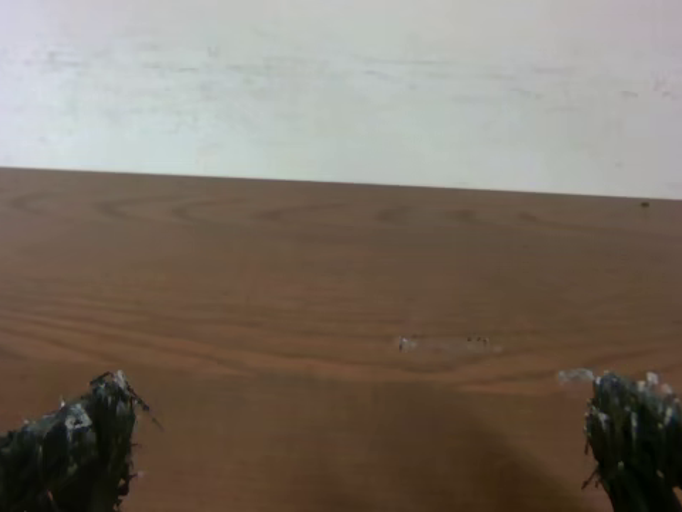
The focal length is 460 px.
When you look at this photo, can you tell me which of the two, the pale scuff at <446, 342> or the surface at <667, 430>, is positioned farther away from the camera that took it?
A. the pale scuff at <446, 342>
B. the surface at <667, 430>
A.
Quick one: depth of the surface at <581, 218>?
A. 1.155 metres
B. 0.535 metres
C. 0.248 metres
B.
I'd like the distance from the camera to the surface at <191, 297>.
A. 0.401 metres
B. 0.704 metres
A.
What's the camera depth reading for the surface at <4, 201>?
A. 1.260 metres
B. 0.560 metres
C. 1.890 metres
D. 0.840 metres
B.
